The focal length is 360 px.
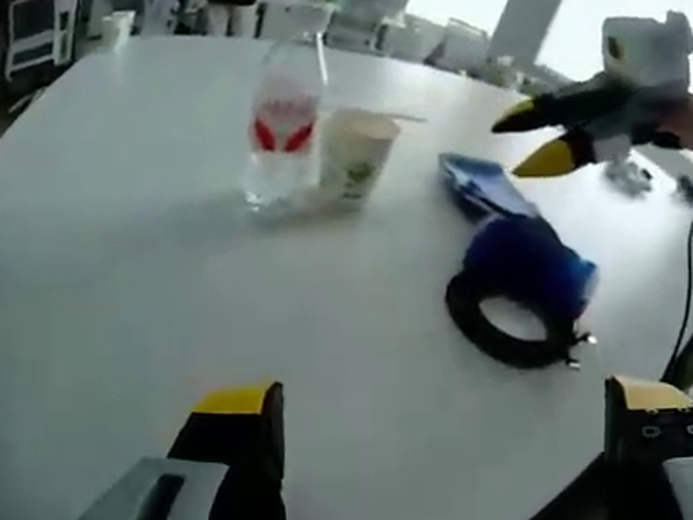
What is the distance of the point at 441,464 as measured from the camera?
17.4 centimetres

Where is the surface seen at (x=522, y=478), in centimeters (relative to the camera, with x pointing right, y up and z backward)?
(9.6, -13.6, -16.8)

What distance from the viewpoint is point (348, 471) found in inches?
6.55

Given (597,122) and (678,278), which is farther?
(678,278)

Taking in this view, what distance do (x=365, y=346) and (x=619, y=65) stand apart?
0.293 meters

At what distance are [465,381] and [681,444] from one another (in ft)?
0.576

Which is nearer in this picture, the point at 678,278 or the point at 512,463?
the point at 512,463

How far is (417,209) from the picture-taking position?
0.374 meters

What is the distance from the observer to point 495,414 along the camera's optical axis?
0.669 ft

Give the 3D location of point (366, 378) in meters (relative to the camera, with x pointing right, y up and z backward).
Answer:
(0.010, -0.073, -0.213)

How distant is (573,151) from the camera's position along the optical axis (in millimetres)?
220

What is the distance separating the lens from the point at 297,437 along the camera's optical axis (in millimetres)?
176

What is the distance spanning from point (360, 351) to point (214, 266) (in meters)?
0.122

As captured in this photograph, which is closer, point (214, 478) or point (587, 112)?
point (214, 478)

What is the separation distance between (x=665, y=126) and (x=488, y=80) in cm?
229.4

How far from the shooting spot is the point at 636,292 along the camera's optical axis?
13.55 inches

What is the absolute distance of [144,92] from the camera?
46.9 cm

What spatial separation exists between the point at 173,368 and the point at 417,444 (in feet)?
0.481

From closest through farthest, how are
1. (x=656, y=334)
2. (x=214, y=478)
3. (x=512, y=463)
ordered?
(x=214, y=478) < (x=512, y=463) < (x=656, y=334)

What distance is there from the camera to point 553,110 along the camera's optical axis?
0.264 meters

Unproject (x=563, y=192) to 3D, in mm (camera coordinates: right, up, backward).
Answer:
(372, 116, -533)

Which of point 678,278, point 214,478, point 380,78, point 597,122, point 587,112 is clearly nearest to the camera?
point 214,478

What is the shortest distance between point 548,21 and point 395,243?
301.0 centimetres
